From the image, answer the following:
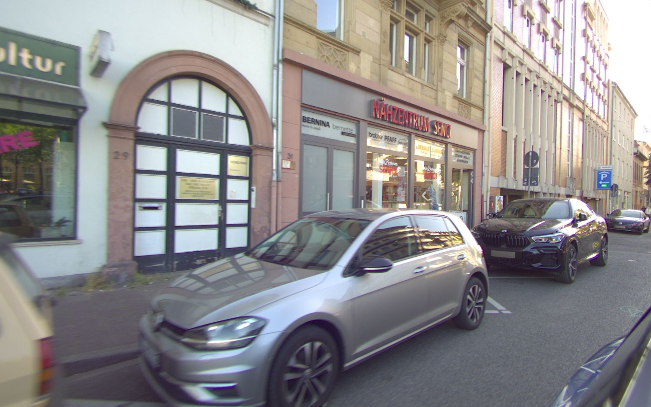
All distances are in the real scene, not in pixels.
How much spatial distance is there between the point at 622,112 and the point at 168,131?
154 ft

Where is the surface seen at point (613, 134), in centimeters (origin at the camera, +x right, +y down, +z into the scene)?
(2875, -615, 3312)

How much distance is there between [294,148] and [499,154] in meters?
11.8

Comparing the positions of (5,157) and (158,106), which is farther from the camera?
(5,157)

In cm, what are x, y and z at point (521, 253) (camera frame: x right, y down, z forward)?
(399, 104, 668)

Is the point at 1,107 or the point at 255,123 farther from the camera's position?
the point at 255,123

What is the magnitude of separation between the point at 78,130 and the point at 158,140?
123cm

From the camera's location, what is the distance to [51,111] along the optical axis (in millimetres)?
5342

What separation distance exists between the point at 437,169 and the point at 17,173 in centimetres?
1299

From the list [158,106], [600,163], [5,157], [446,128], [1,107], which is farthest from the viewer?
[600,163]

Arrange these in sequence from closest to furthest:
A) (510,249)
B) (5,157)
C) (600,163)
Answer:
1. (510,249)
2. (5,157)
3. (600,163)

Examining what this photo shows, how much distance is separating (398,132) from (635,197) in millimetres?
51451

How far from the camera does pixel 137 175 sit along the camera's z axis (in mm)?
5889

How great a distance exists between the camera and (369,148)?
960cm

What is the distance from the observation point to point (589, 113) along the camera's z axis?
26.9 m

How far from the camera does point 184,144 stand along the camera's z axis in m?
6.39

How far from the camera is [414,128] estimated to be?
424 inches

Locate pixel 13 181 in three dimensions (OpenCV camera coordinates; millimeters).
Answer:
(-8047, -449, 8805)

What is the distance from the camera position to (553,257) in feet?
21.0

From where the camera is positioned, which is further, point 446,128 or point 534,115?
point 534,115

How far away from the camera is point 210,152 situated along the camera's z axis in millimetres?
6762

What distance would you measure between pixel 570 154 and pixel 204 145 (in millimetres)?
26012

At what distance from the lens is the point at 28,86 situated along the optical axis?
169 inches
